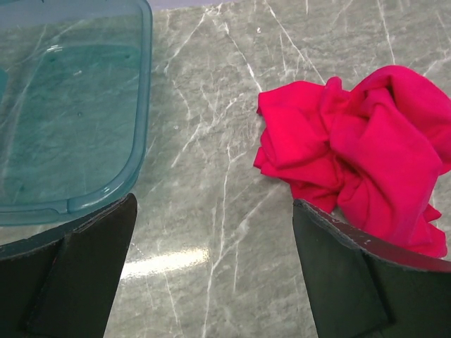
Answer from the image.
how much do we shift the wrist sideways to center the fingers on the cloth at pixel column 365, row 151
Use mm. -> Right 159 mm.
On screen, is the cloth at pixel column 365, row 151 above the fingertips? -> Yes.
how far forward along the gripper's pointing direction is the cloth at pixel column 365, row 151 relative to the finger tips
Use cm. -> 13.0 cm.
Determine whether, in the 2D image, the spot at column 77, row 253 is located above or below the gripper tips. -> Below.
